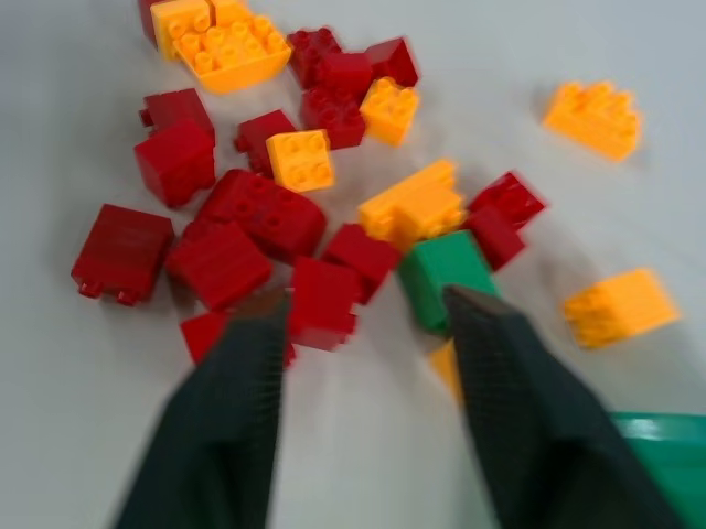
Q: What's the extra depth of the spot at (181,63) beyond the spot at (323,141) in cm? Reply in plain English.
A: Looks like 3.9cm.
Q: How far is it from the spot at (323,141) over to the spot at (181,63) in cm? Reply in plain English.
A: They're about 11.4cm apart.
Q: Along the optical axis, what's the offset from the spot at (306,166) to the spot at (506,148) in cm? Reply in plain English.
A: Approximately 5.8cm.
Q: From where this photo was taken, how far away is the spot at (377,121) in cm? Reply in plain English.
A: Depth: 24.8cm.
